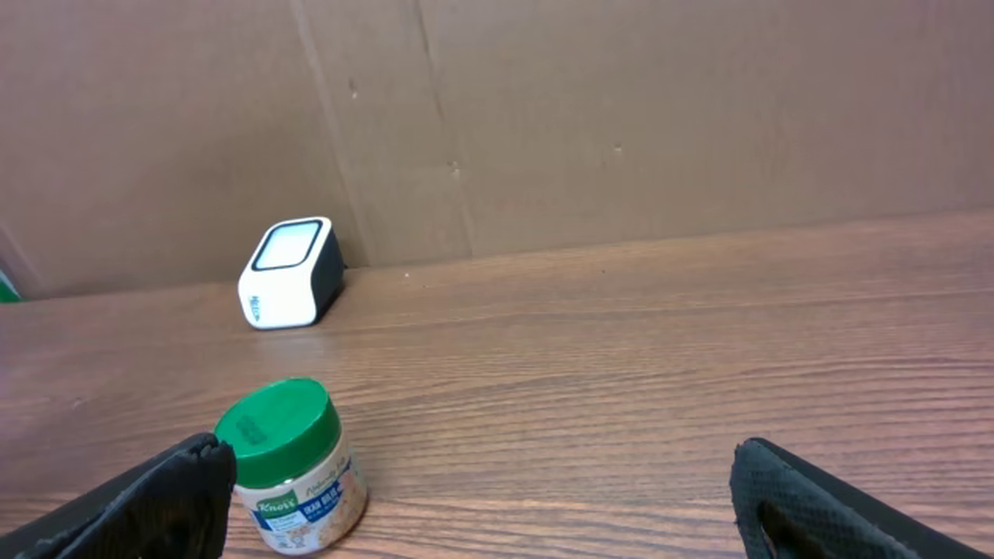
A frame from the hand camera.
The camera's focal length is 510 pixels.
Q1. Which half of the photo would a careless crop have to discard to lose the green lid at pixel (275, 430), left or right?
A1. left

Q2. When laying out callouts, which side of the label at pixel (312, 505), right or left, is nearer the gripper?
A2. right

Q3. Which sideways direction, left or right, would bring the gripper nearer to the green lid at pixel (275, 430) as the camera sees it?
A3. left

